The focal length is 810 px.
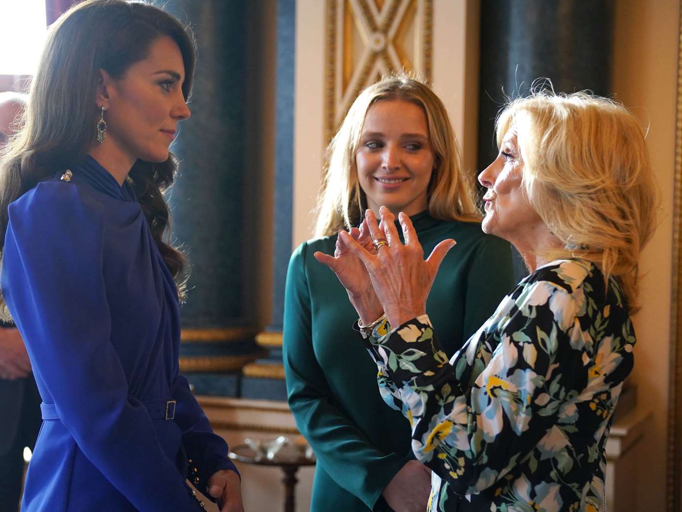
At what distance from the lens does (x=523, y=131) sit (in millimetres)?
1419

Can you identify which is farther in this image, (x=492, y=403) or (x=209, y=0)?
(x=209, y=0)

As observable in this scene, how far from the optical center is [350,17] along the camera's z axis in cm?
378

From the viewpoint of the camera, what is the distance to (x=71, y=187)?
134 centimetres

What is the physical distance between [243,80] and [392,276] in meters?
2.87

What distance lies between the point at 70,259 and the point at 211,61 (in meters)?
2.85

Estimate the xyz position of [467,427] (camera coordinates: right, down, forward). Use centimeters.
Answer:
(19, 26, 124)

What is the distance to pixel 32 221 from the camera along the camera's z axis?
130cm

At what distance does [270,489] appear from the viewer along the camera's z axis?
153 inches

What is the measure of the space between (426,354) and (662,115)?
2.94m

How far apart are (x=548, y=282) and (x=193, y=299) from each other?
2963 mm

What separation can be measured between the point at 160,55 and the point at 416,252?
61 centimetres

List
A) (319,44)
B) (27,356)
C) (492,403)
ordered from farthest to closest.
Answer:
(319,44) → (27,356) → (492,403)

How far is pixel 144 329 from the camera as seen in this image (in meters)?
1.40

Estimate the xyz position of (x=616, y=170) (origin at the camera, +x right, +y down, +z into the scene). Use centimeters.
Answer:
(45, -14, 134)

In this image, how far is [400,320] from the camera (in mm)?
1350

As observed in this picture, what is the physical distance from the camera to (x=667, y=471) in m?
3.77

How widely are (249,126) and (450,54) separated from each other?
3.62 ft

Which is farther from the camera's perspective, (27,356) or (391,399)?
(27,356)

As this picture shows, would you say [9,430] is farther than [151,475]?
Yes

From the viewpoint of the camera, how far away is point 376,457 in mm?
1715

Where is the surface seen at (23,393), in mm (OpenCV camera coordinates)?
(-991, 429, 2521)

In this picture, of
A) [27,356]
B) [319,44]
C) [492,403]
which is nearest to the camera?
[492,403]
